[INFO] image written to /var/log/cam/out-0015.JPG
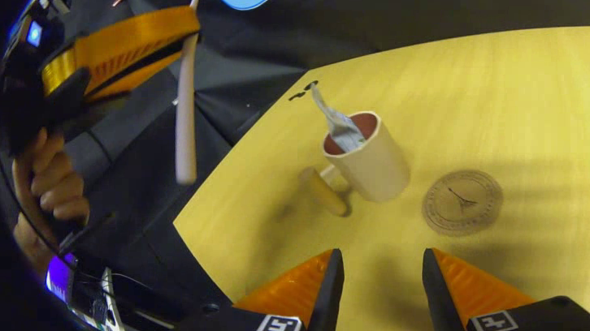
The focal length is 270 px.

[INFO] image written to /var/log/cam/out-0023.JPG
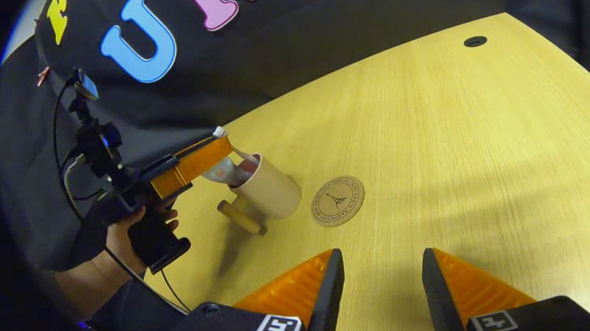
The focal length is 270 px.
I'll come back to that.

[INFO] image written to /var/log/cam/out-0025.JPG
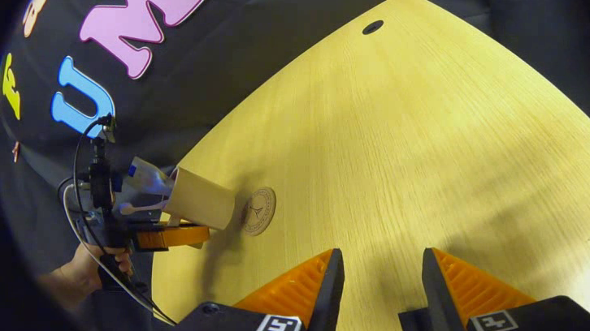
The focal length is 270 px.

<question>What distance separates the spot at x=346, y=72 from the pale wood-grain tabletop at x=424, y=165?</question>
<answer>30.1 cm</answer>
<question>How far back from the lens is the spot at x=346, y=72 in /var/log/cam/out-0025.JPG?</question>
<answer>46.2 cm</answer>
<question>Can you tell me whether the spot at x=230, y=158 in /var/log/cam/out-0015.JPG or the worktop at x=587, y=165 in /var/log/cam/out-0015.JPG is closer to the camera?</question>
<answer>the worktop at x=587, y=165 in /var/log/cam/out-0015.JPG</answer>
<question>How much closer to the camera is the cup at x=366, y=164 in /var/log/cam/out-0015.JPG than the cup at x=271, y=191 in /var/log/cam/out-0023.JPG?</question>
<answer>13.6 cm</answer>
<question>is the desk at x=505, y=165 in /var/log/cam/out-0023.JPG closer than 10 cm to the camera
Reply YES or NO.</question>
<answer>NO</answer>
